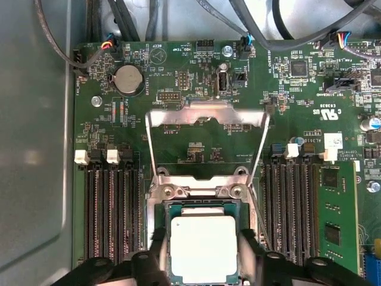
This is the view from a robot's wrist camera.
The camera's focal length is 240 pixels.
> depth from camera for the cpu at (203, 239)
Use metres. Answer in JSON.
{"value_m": 0.154}
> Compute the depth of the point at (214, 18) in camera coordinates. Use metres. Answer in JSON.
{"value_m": 0.187}
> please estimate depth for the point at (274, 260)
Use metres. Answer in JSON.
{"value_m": 0.102}
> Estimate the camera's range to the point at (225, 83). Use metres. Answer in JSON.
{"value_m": 0.158}
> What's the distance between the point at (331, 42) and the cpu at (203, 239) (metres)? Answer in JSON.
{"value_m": 0.159}
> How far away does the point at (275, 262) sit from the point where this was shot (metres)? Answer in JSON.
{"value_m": 0.100}
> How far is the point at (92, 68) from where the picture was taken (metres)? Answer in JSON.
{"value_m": 0.171}
